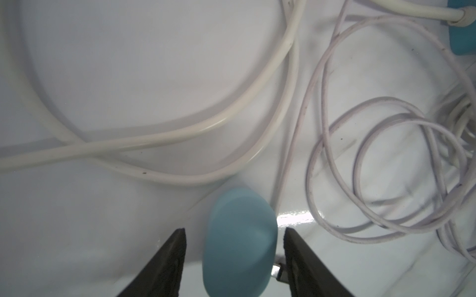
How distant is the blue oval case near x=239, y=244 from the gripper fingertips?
17 mm

